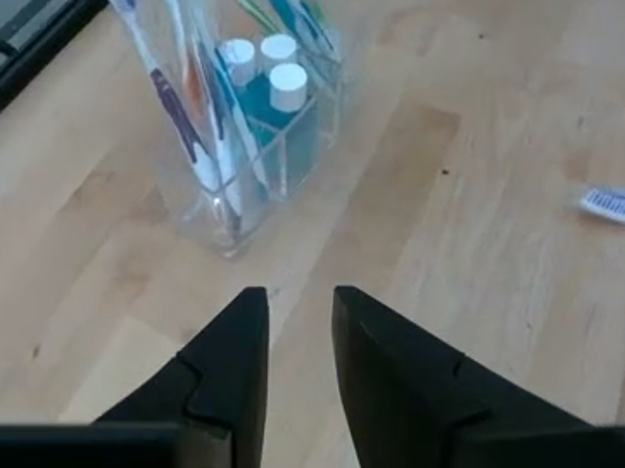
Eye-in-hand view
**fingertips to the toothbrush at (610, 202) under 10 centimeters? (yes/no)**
No.

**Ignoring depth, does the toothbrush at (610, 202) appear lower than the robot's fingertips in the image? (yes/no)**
No.

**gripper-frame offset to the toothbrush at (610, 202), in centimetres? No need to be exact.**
Right: 23 centimeters, down: 7 centimeters, forward: 25 centimeters.

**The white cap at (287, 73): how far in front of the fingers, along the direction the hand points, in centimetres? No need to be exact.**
About 25 centimeters.

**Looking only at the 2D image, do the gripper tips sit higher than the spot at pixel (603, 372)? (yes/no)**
Yes.

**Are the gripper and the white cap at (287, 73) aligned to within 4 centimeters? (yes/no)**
Yes.

